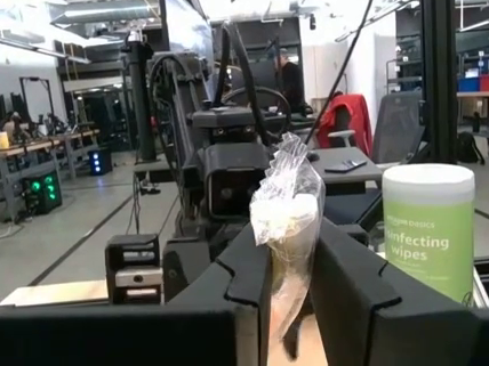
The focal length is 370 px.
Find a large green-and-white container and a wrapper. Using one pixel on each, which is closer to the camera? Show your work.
Large green-and-white container: pixel (427, 188), depth: about 42.7 cm
Wrapper: pixel (275, 213), depth: about 9.0 cm
Compare the depths: 9.0 < 42.7
Answer: wrapper
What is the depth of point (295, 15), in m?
5.76
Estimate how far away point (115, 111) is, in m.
6.04
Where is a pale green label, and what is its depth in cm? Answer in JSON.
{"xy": [430, 244], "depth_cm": 43.5}
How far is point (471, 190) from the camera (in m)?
0.43
